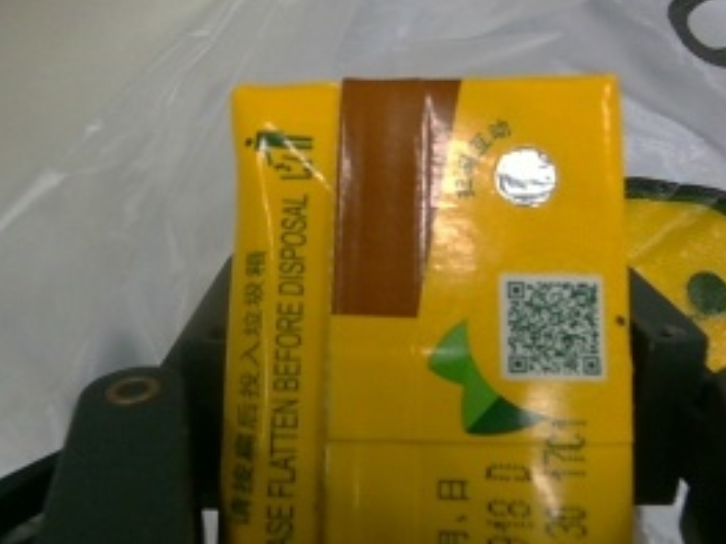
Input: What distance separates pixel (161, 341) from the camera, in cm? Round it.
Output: ~16 centimeters
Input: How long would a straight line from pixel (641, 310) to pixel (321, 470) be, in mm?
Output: ~47 millimeters
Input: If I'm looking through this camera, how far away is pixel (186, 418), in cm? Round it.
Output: ~7 centimeters
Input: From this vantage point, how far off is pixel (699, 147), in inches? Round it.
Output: ~6 inches
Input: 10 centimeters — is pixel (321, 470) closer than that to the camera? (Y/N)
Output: Y
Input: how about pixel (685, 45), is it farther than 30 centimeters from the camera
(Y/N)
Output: N
